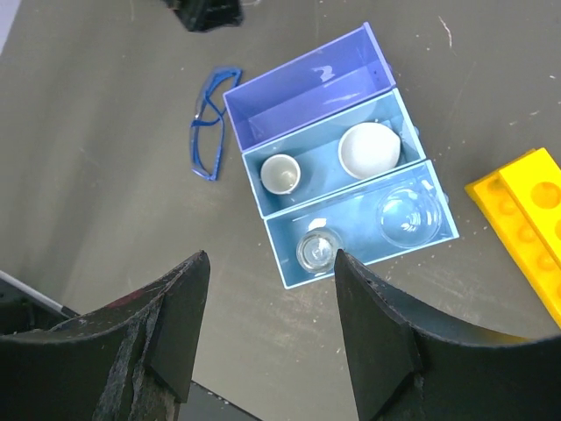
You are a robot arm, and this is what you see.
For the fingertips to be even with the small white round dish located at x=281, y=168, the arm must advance 206 millimetres.
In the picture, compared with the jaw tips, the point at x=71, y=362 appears lower.
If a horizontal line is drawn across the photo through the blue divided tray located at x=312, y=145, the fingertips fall below it.
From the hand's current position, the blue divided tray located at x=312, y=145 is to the right.
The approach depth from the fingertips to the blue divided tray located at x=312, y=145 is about 238 millimetres.
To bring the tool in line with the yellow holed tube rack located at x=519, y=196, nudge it right.
